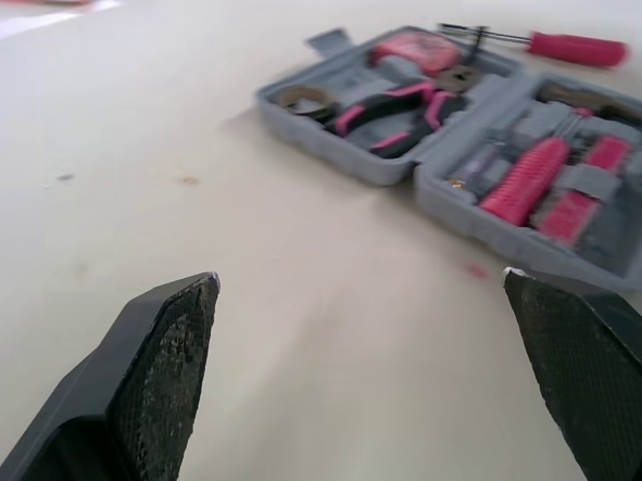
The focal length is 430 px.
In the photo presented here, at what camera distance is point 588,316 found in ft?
0.235

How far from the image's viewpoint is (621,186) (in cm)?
23.7

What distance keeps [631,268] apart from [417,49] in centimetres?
23.4

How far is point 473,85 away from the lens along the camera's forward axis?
1.005 ft

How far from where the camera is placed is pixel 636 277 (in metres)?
0.184

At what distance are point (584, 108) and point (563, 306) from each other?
0.277 m

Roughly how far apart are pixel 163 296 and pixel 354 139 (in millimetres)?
200

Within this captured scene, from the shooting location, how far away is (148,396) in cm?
6.3

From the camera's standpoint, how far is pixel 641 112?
0.951 ft

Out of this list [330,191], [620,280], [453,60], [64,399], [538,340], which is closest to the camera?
[64,399]

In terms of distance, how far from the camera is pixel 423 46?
348 millimetres

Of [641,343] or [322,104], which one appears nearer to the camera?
[641,343]

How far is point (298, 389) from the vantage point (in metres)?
0.159

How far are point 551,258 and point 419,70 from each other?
188mm

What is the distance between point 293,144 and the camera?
0.275 metres

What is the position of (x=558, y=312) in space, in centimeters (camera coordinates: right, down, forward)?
(4.5, 1.4, 8.1)

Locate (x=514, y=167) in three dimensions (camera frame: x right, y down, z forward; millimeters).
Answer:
(109, -41, 240)

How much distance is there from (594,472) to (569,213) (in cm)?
16.9

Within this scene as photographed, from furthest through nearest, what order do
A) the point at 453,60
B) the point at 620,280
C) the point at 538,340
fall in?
the point at 453,60, the point at 620,280, the point at 538,340

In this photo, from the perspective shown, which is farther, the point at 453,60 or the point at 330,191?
the point at 453,60

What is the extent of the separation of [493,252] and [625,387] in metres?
0.161

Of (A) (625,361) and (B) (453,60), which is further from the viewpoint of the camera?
(B) (453,60)

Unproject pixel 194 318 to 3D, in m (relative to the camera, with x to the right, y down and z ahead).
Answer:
(-0.025, 0.016, 0.086)
